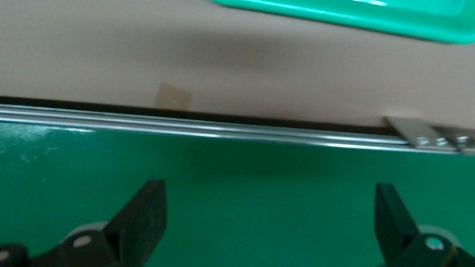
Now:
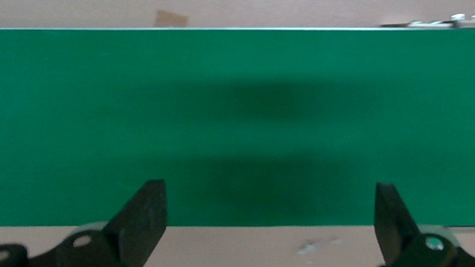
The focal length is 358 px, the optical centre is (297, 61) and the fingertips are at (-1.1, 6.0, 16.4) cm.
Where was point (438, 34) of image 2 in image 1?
[441, 157]
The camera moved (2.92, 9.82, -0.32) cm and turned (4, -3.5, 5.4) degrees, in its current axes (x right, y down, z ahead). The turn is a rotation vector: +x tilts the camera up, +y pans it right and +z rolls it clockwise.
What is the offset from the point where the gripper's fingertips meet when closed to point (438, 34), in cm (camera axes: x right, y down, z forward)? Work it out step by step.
Same point in image 1: (441, 157)
Lens distortion: small
With the camera's turn undone = (441, 157) rotated by (-4, 3.5, -5.4) degrees = (480, 172)
Shift in y = 172 - 34 = 138 px
Pixels from centre = 172 - 61 = 111 px
Depth = (focal length · move down - pixels from centre · move ahead) / shift = (358 · 9.82 - 111 · (-0.32)) / 138 = (3515.56 - (-35.52)) / 138 = 3551.08 / 138 = 25.7 cm
Right of the camera = (x - centre x) · depth / focal length = (438 - 297) · 25.7 / 358 = 10.1 cm
Down from the camera = (y - centre y) · depth / focal length = (34 - 61) · 25.7 / 358 = -1.9 cm
Offset = (right, down, depth) - fingertips = (10.1, -1.9, 25.7) - (-1.1, 6.0, 16.4) = (11.2, -7.9, 9.3) cm
Would the fingertips close on that exact spot? no
